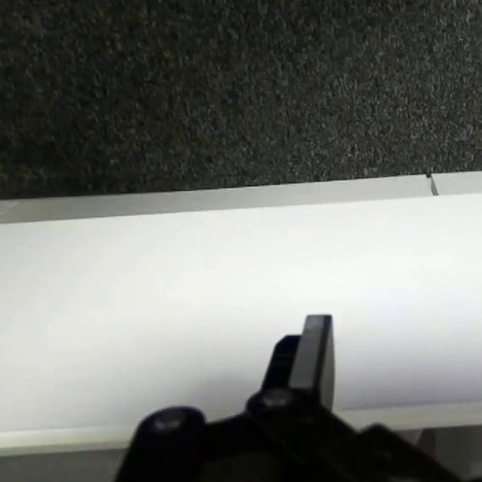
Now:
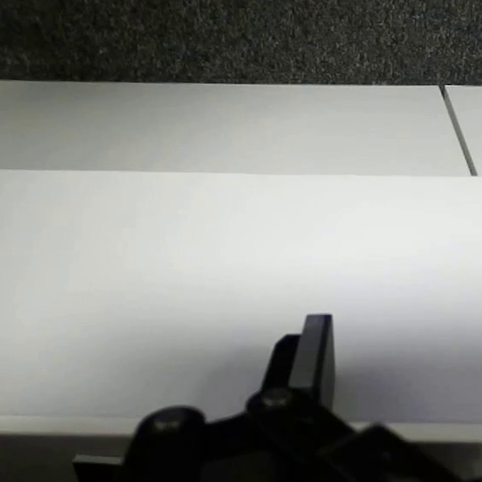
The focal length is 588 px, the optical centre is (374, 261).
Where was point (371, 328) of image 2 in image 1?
out of view
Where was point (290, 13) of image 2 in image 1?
[284, 115]
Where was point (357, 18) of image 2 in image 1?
[346, 114]
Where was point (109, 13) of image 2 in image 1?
[118, 127]
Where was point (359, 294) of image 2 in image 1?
hidden
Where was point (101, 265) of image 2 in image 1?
hidden
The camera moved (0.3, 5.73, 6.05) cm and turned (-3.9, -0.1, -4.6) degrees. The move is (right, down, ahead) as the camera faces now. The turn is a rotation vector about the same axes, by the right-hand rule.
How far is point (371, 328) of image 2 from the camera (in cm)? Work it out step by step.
In image 1: out of view, so can't triangulate
Depth ≈ 19.3 cm
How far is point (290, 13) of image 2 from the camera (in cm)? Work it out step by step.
In image 1: (284, 115)
Lens distortion: small
Without the rotation = (284, 115) rotated by (3.9, 0.1, 4.6) degrees = (297, 65)
Parallax in y = 65 - 13 = 52 px
Pixels from centre = 65 - 261 = -196 px
Depth = (focal length · move down - pixels from centre · move ahead) / parallax = (588 · 5.73 - (-196) · 6.05) / 52 = (3369.24 - (-1185.8)) / 52 = 4555.04 / 52 = 87.6 cm
